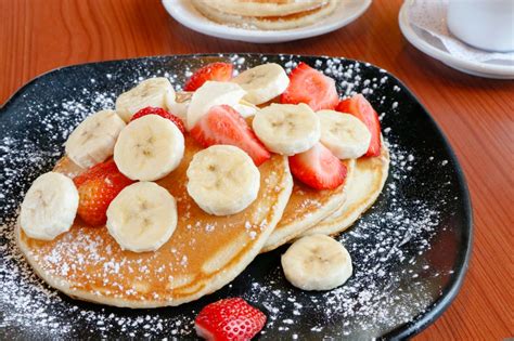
> Does the banana slice near column 222, row 180 stretch wider than 1cm? Reply YES or NO.
YES
> The length of the strawberry slice near column 229, row 132 is what? A rough figure will do. Tell me briefly.
Measured end to end, the strawberry slice near column 229, row 132 is approximately 4cm.
